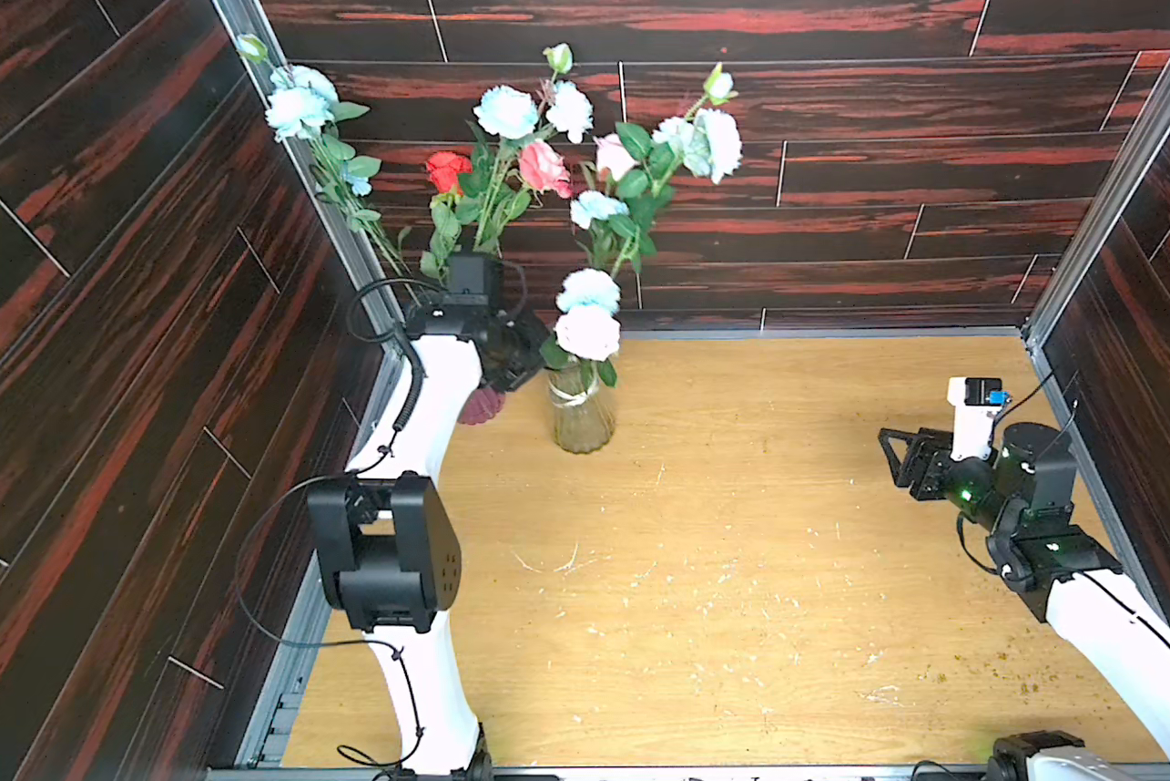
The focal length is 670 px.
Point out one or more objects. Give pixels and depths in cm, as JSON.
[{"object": "white flower spray", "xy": [301, 102], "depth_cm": 80.7}]
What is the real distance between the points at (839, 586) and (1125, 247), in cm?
67.1
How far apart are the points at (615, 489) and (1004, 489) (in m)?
0.563
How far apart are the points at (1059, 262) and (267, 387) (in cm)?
122.9
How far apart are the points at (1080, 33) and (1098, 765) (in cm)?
84.1
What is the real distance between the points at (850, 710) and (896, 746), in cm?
6.3
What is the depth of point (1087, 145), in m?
0.969
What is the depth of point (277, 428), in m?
0.915
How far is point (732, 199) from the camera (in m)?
1.016
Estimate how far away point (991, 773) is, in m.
0.686
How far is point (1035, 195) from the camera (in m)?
1.033
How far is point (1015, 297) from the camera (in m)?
1.204
